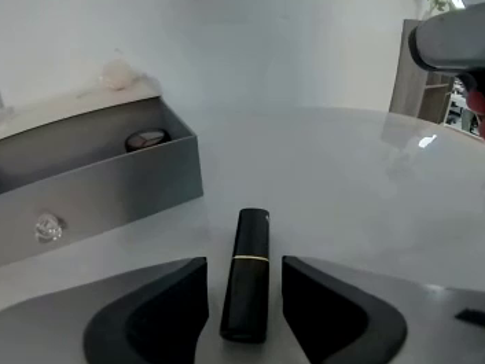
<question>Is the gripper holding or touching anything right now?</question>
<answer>No, its fingers are open on either side of a black tube with a gold band, and it doesn't appear to be gripping it.</answer>
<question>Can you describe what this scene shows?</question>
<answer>A pale, glossy table with a rounded edge fills most of the view, with two black gripper fingers reaching in from the bottom. A slim black tube with a thin gold band lies on the table, and to the left is a grey open drawer with a clear, faceted knob and a small round dark item inside. Part of another dark grey device shows at the upper right.</answer>
